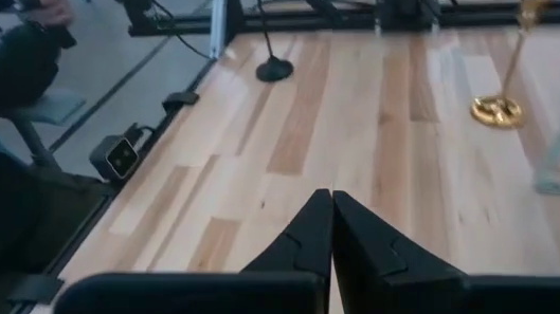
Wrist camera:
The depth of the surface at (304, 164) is 43.2 centimeters.
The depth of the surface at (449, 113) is 45.3 centimeters.
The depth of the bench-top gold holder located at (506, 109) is 42.6 centimeters.
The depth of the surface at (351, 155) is 42.7 centimeters.
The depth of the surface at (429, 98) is 48.2 centimeters.
